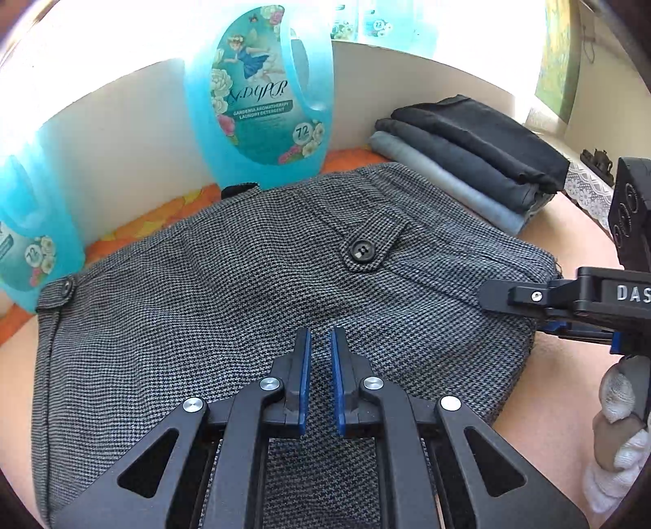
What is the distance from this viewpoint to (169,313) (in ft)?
0.462

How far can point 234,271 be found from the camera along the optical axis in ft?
0.514

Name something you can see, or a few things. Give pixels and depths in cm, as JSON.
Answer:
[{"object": "folded grey houndstooth pants", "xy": [244, 293], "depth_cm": 14.9}]

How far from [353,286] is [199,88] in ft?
0.720

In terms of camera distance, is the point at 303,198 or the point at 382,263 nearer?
the point at 382,263

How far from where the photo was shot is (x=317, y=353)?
128 mm

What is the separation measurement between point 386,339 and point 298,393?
0.220ft

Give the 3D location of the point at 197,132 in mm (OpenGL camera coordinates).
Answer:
(-123, 138, -202)

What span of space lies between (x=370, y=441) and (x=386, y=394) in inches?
2.09

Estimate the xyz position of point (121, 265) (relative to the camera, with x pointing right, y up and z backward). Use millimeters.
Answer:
(-164, 4, -160)

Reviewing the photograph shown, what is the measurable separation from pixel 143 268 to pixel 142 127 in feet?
0.567

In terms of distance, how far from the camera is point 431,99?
36.2 cm

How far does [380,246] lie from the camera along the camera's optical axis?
17.1 centimetres

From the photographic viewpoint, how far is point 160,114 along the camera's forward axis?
19.5cm

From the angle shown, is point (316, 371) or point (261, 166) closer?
point (316, 371)

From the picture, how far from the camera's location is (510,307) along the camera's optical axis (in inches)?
4.24

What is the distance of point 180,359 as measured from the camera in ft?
0.395

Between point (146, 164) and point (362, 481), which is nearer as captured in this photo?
point (362, 481)
